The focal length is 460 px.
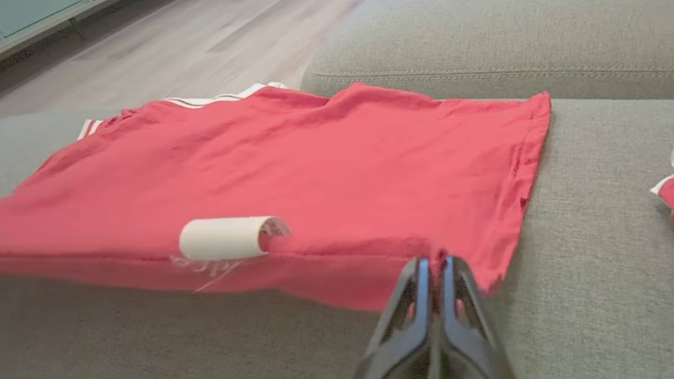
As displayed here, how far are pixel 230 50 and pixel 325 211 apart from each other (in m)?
1.720

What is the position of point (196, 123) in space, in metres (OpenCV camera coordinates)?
(-0.118, -0.056, 0.438)

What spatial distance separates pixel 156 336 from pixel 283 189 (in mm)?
111

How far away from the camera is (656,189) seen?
0.220 metres

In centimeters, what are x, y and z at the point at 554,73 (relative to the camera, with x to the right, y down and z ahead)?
(22.9, -12.5, 47.1)

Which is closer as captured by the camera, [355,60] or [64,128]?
[64,128]

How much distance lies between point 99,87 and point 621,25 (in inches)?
71.72

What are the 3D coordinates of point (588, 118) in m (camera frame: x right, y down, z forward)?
(0.184, -0.054, 0.320)

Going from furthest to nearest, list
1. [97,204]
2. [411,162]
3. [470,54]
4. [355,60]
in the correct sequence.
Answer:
[355,60], [470,54], [97,204], [411,162]

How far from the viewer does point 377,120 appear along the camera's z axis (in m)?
0.373

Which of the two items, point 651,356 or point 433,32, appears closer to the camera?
point 651,356

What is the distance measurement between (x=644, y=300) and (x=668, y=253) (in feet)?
0.112

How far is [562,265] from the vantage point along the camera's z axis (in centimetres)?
20.9

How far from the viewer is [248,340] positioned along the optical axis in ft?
0.749

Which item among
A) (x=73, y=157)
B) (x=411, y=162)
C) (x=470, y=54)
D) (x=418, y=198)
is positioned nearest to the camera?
(x=418, y=198)

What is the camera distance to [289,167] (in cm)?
33.3

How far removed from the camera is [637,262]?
0.199 m

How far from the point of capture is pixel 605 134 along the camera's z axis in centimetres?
29.5

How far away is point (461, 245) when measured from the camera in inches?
8.61

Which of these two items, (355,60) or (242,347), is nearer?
(242,347)

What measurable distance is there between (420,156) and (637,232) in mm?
144

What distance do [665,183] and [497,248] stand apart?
0.319ft

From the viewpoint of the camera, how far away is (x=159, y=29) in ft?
7.686
